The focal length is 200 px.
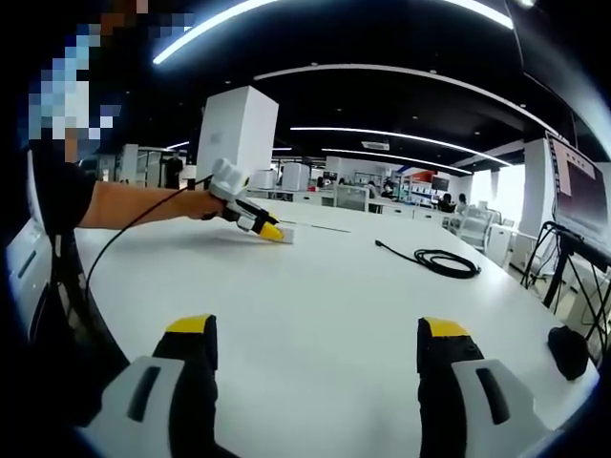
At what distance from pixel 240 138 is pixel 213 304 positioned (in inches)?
129.92

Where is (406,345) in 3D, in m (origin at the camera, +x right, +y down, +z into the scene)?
(0.083, 0.104, 0.153)

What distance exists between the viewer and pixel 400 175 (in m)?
5.255

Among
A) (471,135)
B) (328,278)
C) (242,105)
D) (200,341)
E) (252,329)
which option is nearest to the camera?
(200,341)

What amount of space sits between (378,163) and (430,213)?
3580 millimetres

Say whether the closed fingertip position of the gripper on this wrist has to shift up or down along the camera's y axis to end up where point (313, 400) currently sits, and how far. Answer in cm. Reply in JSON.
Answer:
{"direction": "down", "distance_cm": 5.3}

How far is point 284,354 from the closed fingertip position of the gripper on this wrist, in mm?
57

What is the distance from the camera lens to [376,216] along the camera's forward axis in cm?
105.4

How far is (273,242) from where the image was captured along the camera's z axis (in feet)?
1.411

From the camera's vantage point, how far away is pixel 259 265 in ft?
0.999

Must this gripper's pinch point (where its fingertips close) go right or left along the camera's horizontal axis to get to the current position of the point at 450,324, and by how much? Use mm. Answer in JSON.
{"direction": "right", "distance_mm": 62}

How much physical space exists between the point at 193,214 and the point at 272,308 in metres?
0.291

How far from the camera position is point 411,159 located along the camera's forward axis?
5320 mm

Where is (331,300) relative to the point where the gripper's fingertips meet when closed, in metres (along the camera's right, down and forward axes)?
(0.007, 0.024, 0.102)

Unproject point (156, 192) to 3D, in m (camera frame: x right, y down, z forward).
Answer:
(-0.318, -0.081, 0.302)

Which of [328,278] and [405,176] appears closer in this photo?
[328,278]

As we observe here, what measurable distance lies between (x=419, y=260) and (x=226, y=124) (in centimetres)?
360.2

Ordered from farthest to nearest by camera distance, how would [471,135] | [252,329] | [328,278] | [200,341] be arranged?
[471,135]
[328,278]
[252,329]
[200,341]

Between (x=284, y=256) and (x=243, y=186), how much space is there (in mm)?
167

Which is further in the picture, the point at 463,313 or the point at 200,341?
the point at 463,313

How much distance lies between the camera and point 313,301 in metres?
0.223

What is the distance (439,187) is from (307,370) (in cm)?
567.7

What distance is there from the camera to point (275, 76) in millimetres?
2528

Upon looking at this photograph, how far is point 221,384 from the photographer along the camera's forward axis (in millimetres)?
97

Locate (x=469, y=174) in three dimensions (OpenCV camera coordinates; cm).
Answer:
(511.6, -197.4, 512.4)

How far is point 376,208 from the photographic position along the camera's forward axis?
252.2 cm

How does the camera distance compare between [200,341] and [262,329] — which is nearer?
[200,341]
